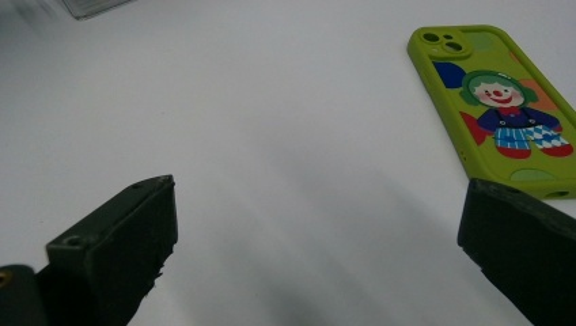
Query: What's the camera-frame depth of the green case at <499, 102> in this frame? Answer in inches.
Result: about 7.4 in
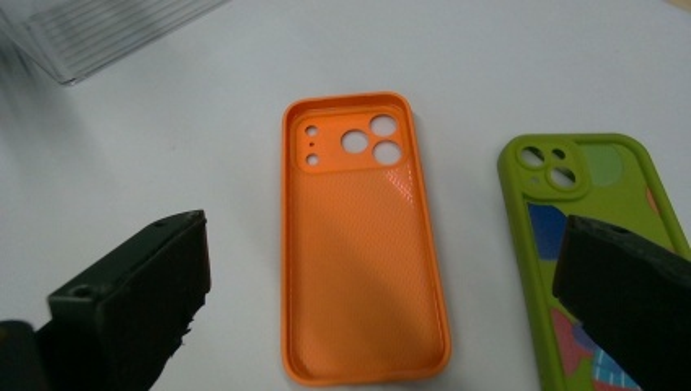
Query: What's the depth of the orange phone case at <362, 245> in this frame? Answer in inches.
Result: about 7.3 in
